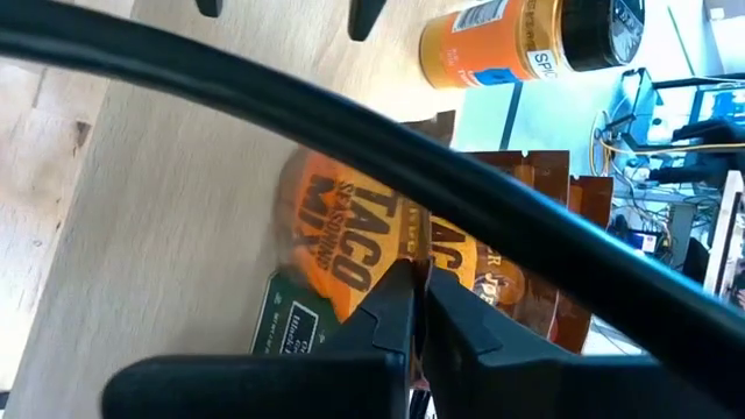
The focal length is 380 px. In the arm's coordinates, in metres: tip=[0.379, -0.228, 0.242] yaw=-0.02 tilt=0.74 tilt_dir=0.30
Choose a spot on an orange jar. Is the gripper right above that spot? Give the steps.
Orange jar: pixel (508, 41)
Spot straight below the gripper: (372, 260)
Offset right in the picture ~ 0.108 m
Offset up in the picture ~ 0.093 m
Picture right, in the arm's axes = (cos(yaw), sin(yaw)) = (cos(-0.02), sin(-0.02)) = (1.000, -0.020)
Picture up, in the arm's axes = (-sin(yaw), cos(yaw)) = (0.020, 1.000)
Move = offset right * picture right + offset up * picture up = 0.108 * (1.000, -0.020) + 0.093 * (0.020, 1.000) = (0.110, 0.091) m
Goal = tip + move = (0.379, -0.228) + (0.110, 0.091) = (0.489, -0.137) m
Length of the move = sqrt(0.110**2 + 0.091**2) = 0.143 m
Lined up (within 0.02 m)? 0.143 >= 0.02, so no
